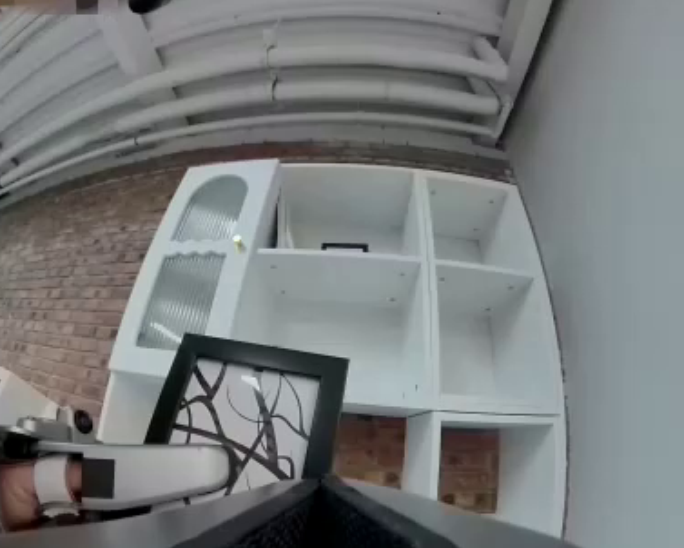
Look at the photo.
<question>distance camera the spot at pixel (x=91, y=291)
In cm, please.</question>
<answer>~93.8 centimetres</answer>
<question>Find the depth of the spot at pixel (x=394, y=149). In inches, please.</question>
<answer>~54.8 inches</answer>
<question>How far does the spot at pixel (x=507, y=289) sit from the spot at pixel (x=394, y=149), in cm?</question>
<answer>~99.3 centimetres</answer>
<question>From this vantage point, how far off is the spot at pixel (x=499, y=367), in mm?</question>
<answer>~696 millimetres</answer>
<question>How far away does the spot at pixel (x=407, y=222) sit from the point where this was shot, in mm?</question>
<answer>~857 millimetres</answer>
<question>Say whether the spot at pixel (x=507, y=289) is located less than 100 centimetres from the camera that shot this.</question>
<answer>yes</answer>
